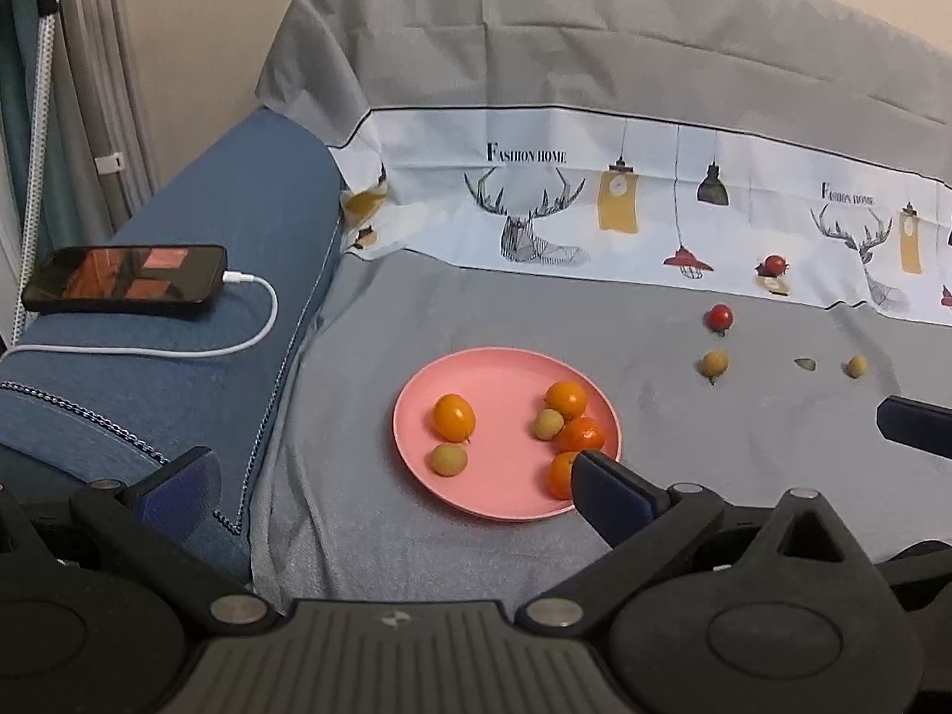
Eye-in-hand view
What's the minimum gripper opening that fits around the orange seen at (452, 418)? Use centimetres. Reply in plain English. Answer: The breadth of the orange seen at (452, 418) is about 4.1 centimetres.
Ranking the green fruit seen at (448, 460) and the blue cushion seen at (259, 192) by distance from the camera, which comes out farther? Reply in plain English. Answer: Comparing how far the green fruit seen at (448, 460) and the blue cushion seen at (259, 192) are from the camera, the farther is the blue cushion.
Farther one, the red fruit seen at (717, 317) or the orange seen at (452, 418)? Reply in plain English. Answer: Of the two, the red fruit seen at (717, 317) and the orange seen at (452, 418), the farther is the red fruit.
